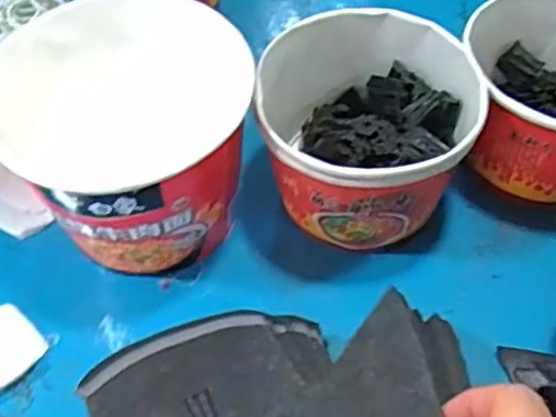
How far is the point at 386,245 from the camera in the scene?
39.2cm

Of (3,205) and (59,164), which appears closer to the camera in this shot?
(59,164)

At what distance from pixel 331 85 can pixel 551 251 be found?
165 millimetres

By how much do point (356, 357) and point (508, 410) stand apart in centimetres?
7.9

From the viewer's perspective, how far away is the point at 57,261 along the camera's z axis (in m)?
0.41

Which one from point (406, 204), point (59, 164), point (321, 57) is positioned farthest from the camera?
point (321, 57)

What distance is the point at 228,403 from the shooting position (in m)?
0.31

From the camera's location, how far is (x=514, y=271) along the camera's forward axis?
39.2 cm

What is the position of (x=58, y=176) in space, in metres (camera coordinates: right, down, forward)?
(-0.098, -0.014, 0.313)

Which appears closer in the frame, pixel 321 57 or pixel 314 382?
pixel 314 382

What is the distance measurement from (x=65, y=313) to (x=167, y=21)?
0.555 ft

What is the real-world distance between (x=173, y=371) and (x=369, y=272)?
0.425 ft

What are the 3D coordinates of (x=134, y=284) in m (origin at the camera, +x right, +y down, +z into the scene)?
(-0.082, 0.044, 0.398)

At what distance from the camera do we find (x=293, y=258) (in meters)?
0.40

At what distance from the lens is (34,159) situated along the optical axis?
12.24 inches

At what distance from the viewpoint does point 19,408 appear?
35.9 cm

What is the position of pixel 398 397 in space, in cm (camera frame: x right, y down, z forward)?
(5.4, 8.5, 30.6)

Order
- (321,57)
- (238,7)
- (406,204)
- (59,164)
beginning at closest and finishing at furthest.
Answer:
(59,164) → (406,204) → (321,57) → (238,7)

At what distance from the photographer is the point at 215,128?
32.4cm

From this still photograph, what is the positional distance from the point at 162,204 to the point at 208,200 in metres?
0.03

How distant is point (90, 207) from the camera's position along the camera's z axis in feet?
1.07

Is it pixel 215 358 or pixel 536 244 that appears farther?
pixel 536 244

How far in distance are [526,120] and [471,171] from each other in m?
0.07
